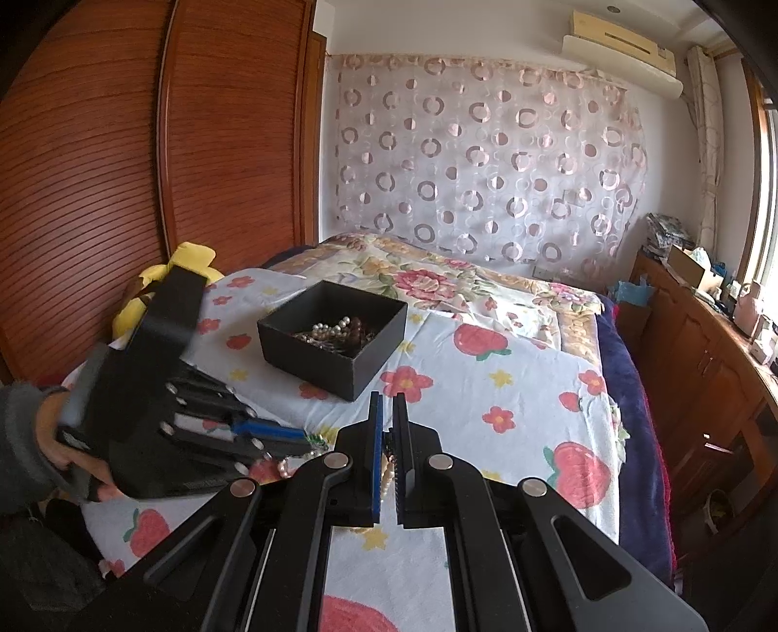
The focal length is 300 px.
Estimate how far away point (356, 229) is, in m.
2.303
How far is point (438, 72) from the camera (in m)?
1.458
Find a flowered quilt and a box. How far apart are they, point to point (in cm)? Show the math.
Flowered quilt: at (536, 411), depth ≈ 29.0 cm
Box: at (328, 301), depth ≈ 40.1 cm
Offset in the image plane ≈ 27.4 cm
Depth offset = 40.1 − 29.0 = 11.1 cm
Distance = √(offset in the image plane² + depth offset²) = √(27.4² + 11.1²) = 29.6 cm
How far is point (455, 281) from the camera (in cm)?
124.8
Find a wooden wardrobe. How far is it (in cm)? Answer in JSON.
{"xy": [163, 143], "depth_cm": 58.0}
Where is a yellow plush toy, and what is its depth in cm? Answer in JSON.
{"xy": [195, 257], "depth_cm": 67.1}
